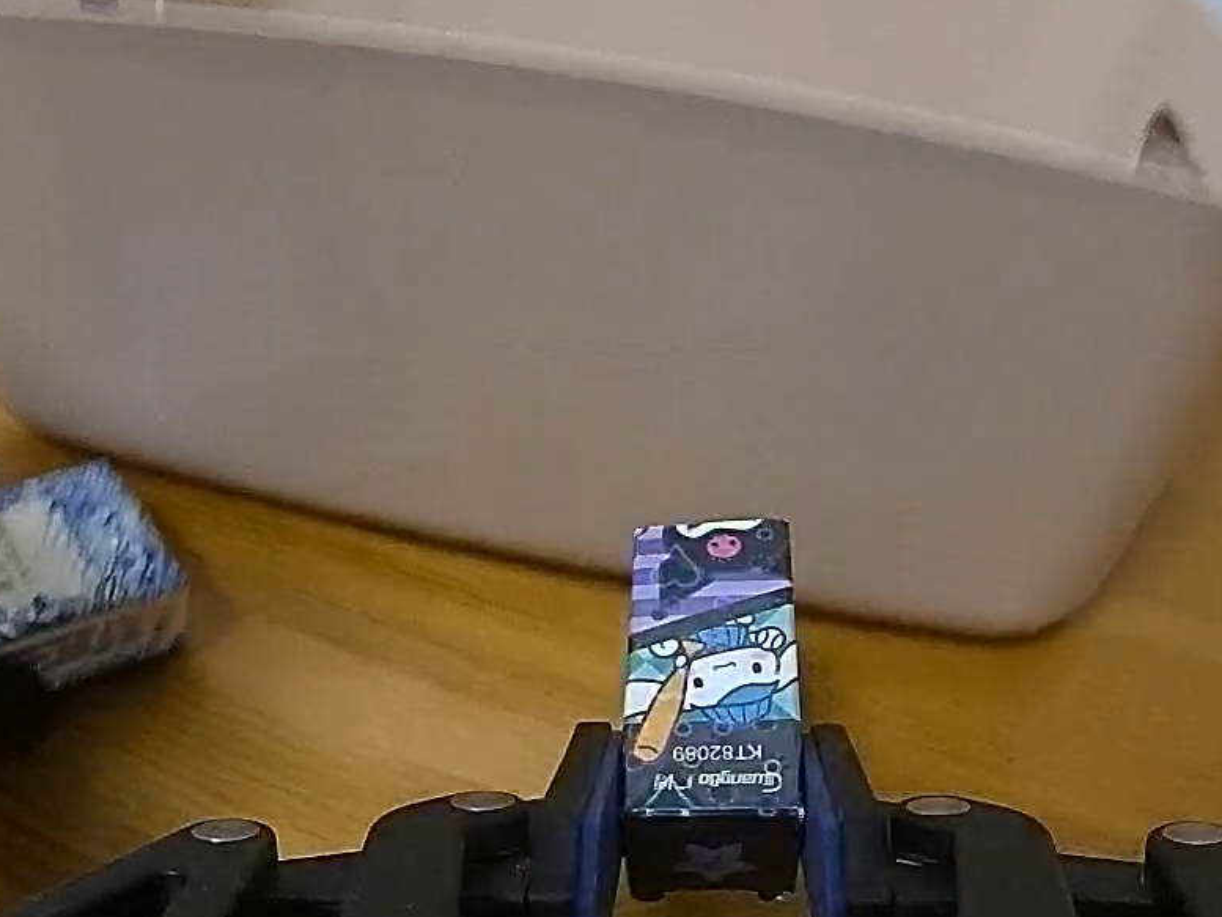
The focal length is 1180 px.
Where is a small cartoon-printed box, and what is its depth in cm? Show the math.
Pixel: (716, 633)
Edges: (622, 708), (799, 704)
Span in the image = √((799 − 622)² + (708 − 704)²) = 177 px
Actual span ≈ 2.1 cm
Depth = focal length × actual span / span in the image = 1180 × 2.1 / 177 = 14.0 cm
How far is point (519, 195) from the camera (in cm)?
17.9
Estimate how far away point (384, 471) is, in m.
0.229
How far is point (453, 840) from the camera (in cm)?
9.0
